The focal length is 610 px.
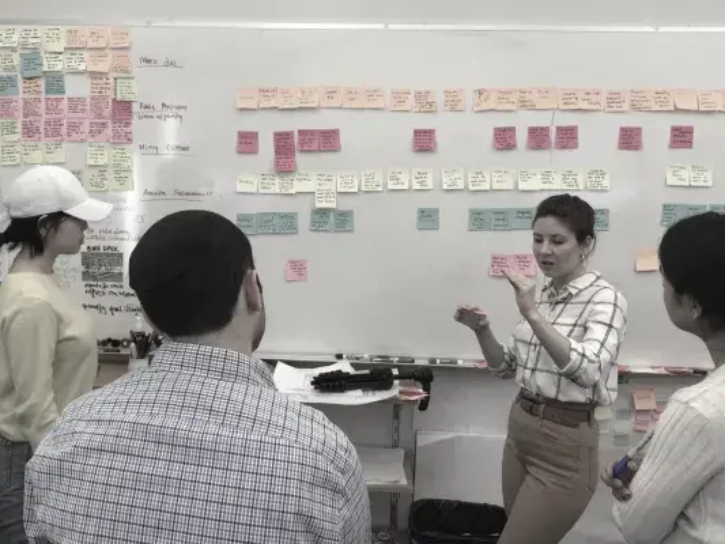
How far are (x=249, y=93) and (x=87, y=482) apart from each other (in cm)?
207

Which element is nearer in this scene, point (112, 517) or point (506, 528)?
point (112, 517)

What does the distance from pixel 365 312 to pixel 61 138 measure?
1518 millimetres

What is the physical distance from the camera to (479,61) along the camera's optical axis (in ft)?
8.38

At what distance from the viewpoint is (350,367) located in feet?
8.59

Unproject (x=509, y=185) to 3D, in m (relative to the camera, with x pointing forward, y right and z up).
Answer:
(2.58, 0.62, 0.36)

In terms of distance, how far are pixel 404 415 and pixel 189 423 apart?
2.05 metres

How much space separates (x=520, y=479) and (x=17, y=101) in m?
2.56

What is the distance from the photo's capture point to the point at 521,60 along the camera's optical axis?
2.54 meters

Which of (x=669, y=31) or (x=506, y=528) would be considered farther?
(x=669, y=31)

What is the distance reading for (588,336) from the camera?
175cm

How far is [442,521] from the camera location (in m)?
2.61

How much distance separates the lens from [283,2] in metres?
2.63

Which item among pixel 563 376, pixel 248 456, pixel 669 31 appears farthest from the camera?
pixel 669 31

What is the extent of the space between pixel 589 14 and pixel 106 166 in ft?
7.09

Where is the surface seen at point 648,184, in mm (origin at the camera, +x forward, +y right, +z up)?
(2542, 1196, 367)

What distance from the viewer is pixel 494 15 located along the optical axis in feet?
8.51

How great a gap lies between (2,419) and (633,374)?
7.67ft

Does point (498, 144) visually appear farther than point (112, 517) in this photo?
Yes

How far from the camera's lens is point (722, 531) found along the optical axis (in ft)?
3.32

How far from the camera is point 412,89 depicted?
8.46 ft

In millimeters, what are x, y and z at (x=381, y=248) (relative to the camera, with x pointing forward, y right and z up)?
(2645, 83, 102)

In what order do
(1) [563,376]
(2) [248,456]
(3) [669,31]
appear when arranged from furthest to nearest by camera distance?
(3) [669,31] → (1) [563,376] → (2) [248,456]
